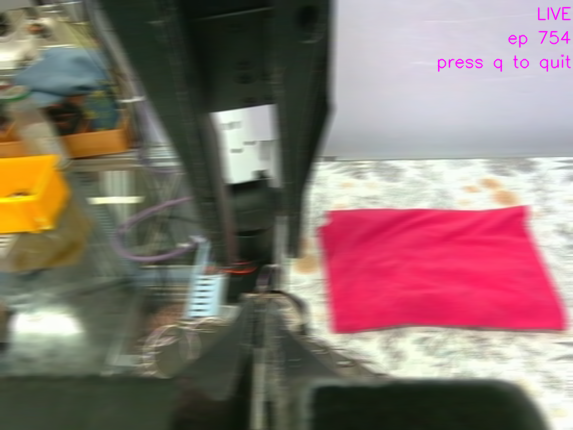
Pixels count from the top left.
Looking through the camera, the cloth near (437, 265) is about 563 mm away.
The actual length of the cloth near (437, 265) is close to 296 mm.
